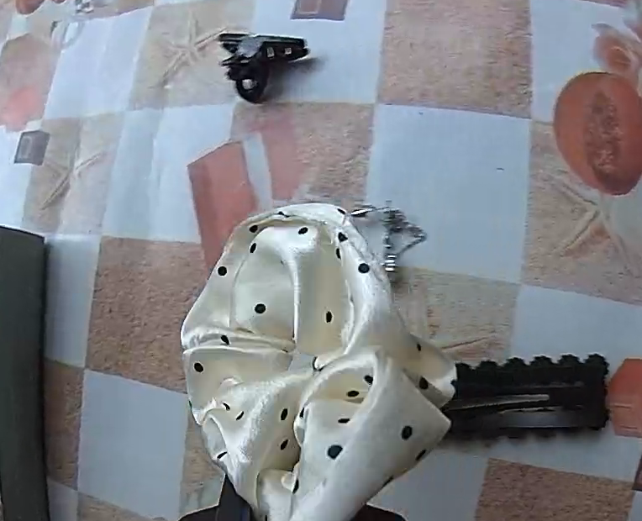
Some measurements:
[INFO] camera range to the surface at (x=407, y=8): 21.3cm.
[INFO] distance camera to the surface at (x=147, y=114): 24.5cm.
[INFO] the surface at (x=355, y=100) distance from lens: 21.5cm.
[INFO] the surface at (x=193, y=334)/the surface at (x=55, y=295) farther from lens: The surface at (x=55, y=295).
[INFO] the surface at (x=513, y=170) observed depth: 19.3cm.
